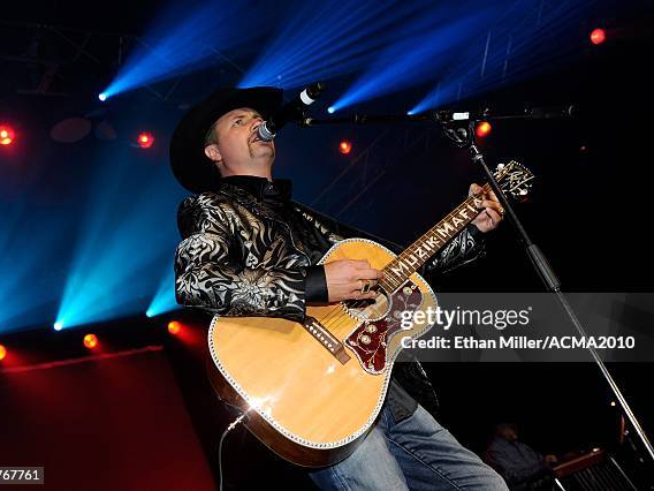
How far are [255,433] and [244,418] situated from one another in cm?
8

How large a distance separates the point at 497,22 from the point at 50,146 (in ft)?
21.7

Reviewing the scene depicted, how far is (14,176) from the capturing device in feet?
24.3

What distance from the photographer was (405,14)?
835cm

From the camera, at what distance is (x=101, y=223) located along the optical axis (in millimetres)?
7967

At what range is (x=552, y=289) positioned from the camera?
228 cm

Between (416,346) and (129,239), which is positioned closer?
(416,346)

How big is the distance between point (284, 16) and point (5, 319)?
17.3 feet

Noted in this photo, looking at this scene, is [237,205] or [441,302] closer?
[237,205]

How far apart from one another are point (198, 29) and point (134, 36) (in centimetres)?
82

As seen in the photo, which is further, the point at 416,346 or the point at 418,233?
the point at 418,233

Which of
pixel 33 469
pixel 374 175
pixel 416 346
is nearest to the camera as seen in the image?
pixel 416 346

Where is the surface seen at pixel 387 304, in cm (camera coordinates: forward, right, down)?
(278, 29, 28)

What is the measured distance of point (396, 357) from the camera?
2703 millimetres

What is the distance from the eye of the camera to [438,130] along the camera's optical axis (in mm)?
10637

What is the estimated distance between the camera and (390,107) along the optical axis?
33.3 feet

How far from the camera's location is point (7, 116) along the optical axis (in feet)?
24.0

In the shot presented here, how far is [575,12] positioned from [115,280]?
777 cm

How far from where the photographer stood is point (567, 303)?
7.07 ft

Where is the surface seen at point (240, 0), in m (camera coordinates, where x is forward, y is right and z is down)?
(7.46, -1.10, -3.10)

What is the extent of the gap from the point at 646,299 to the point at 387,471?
834 centimetres

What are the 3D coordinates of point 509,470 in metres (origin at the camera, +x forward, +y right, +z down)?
(8.23, 2.55, 3.14)

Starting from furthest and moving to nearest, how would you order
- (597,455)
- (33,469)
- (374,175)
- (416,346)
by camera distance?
1. (374,175)
2. (597,455)
3. (33,469)
4. (416,346)
